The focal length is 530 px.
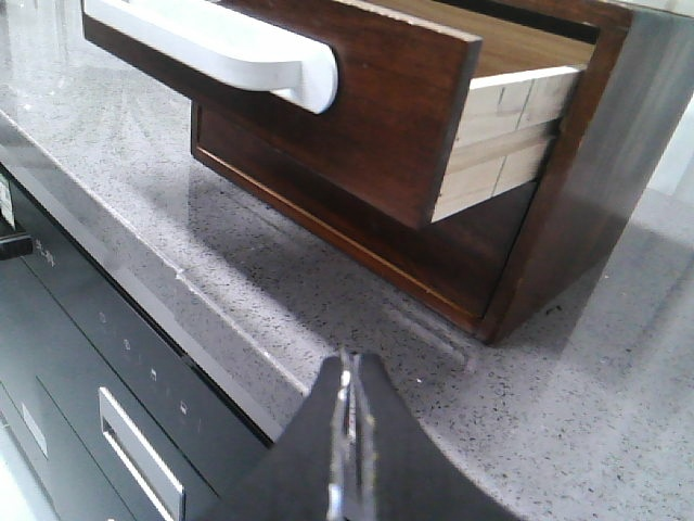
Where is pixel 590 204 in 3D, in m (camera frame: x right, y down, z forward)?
(0.161, -0.030, 0.359)

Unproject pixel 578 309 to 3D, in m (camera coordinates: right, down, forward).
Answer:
(0.176, 0.047, 0.413)

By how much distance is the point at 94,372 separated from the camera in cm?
58.0

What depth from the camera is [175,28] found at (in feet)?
0.836

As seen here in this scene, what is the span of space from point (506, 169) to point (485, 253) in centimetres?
7.7

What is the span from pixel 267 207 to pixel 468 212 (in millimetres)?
199

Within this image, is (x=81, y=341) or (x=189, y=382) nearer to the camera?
(x=189, y=382)

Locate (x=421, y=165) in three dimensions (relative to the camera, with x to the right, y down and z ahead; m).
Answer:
(0.029, -0.034, 0.216)

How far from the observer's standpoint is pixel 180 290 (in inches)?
14.35

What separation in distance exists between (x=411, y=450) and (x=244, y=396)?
0.299m

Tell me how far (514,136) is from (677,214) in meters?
0.500

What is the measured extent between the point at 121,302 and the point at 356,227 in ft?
0.762

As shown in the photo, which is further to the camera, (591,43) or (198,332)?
(198,332)

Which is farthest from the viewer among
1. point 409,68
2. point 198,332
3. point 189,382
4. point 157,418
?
point 157,418

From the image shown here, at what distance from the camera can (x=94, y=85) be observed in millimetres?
654

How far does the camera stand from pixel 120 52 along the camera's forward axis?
34.4cm

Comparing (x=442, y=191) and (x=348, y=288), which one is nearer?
(x=442, y=191)

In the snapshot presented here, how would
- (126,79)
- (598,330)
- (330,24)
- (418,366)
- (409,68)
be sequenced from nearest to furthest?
1. (409,68)
2. (330,24)
3. (418,366)
4. (598,330)
5. (126,79)

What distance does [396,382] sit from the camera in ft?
1.007

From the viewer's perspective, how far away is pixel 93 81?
664 mm

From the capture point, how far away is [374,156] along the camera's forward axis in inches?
9.11

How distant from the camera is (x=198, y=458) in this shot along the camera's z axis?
1.453 ft

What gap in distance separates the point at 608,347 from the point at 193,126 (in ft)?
1.325
